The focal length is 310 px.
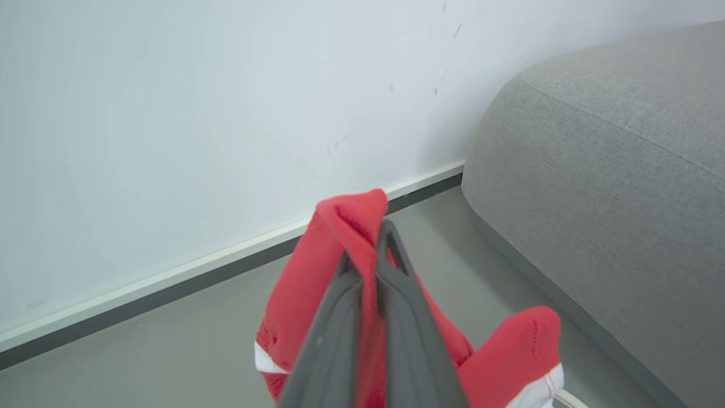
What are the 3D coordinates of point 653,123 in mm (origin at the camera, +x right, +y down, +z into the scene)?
(314, -87, 307)

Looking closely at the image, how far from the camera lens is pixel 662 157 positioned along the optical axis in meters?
0.287

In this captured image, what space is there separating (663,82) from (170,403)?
77.4cm

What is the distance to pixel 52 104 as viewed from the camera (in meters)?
0.310

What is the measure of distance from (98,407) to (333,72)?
56.8 cm

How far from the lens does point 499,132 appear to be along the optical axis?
0.421 meters

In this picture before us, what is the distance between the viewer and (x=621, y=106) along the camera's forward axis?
33.1 cm

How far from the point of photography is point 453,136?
2.080 ft

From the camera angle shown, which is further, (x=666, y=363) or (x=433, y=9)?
(x=433, y=9)

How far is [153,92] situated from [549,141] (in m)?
0.473

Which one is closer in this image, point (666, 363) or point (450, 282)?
point (666, 363)

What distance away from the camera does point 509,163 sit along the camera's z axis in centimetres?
41.2

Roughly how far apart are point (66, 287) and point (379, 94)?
0.553 m

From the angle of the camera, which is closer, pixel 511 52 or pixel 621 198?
pixel 621 198

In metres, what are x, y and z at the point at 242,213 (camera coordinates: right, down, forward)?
(-0.196, 0.016, 0.502)

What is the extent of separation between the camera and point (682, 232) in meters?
0.266

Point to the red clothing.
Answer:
(306, 294)

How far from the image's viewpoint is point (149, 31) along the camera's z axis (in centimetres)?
31.6
